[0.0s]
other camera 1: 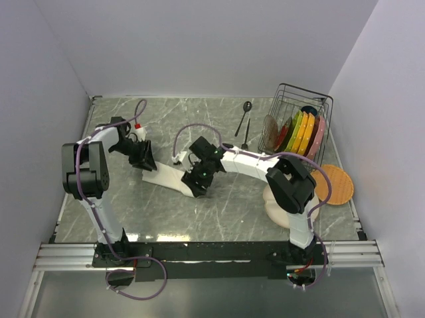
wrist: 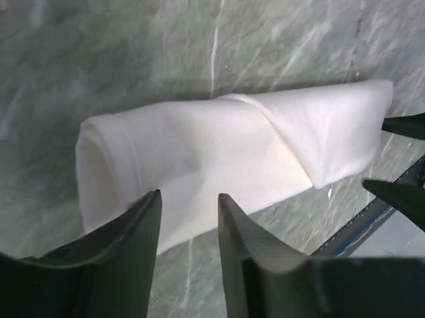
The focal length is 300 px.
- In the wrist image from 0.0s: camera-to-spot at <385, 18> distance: 23.2cm
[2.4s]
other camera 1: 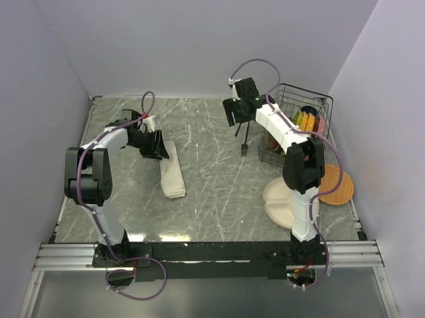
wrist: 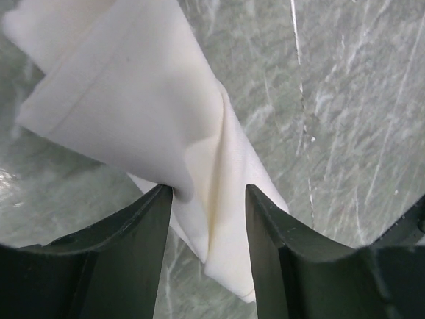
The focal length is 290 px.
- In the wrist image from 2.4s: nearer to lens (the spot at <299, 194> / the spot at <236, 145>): the spot at <236, 145>
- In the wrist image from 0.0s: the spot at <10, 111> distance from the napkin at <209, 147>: 9.0cm
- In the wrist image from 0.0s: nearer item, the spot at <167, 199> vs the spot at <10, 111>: the spot at <10, 111>
